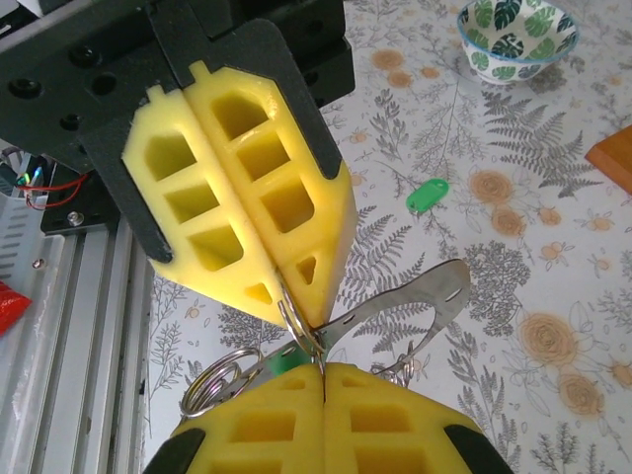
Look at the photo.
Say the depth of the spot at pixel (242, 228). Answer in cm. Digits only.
8.9
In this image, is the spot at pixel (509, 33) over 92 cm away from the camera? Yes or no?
no
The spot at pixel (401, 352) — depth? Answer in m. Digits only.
0.293
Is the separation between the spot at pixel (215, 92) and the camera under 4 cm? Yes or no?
no
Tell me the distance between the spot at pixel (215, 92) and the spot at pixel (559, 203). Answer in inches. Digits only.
14.3
